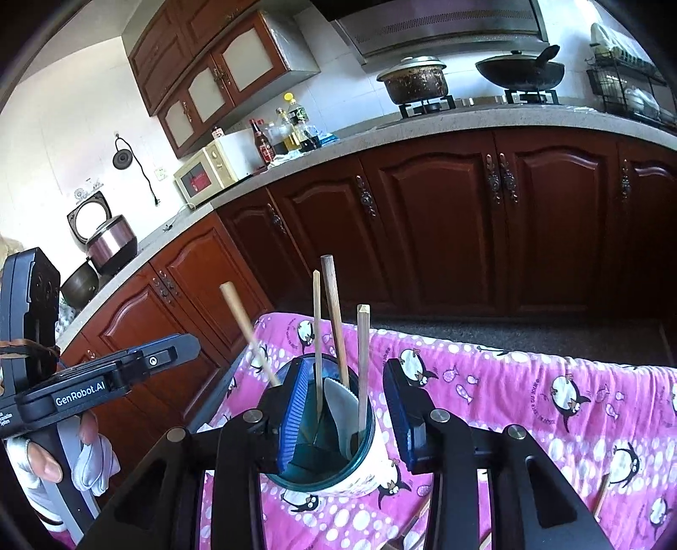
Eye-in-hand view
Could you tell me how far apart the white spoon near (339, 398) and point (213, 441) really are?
Approximately 15.7 centimeters.
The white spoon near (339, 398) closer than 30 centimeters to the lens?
Yes.
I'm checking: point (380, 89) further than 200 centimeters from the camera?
No.
